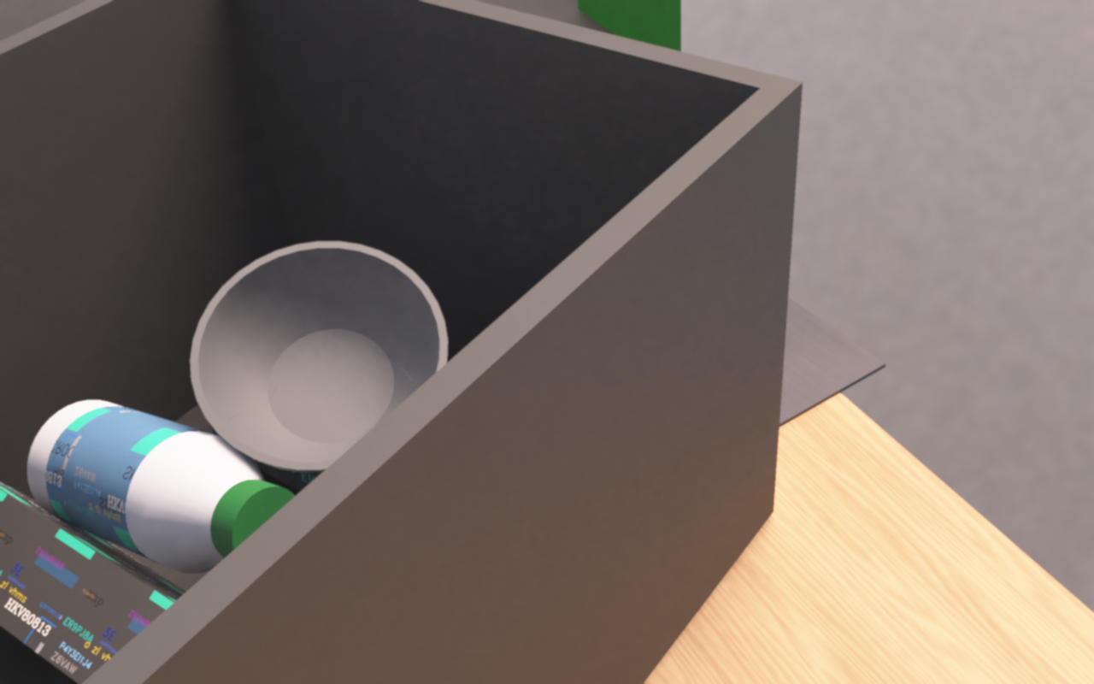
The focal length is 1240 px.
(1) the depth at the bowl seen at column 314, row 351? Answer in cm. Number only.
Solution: 51
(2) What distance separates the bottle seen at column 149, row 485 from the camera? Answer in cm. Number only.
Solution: 44
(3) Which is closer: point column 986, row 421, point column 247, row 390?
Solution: point column 247, row 390
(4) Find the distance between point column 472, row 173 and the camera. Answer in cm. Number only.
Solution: 55
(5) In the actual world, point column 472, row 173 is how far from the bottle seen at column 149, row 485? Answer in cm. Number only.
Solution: 20
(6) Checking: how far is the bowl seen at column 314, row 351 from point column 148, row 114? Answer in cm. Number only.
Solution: 15
